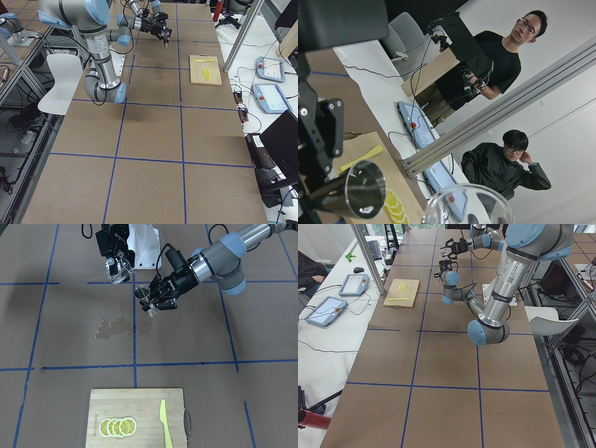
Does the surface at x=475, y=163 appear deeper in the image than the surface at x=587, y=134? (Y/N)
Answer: N
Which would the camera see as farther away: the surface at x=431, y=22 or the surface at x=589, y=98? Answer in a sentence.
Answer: When the surface at x=431, y=22 and the surface at x=589, y=98 are compared by camera distance, the farther is the surface at x=589, y=98.
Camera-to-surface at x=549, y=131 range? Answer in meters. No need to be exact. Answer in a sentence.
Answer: By my estimate, the surface at x=549, y=131 is 2.4 m from the camera.
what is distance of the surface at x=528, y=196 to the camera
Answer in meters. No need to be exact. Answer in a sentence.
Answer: The depth of the surface at x=528, y=196 is 2.6 m.
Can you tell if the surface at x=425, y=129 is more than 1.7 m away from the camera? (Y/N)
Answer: N
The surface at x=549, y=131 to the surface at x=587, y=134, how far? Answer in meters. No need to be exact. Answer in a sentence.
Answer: Measured point to point, the surface at x=549, y=131 and the surface at x=587, y=134 are 0.4 m apart.
